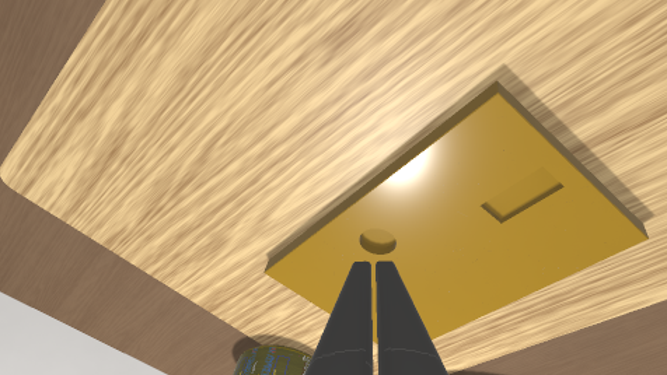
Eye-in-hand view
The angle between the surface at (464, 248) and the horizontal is 0 degrees.
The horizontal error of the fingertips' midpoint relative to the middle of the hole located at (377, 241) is 5.6 inches.
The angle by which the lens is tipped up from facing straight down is 42 degrees.
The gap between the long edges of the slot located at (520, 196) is 0.7 inches.
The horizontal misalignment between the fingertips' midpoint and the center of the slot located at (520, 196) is 4.4 inches.
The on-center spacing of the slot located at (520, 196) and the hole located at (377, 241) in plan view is 3.6 inches.
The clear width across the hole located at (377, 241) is 0.9 inches.
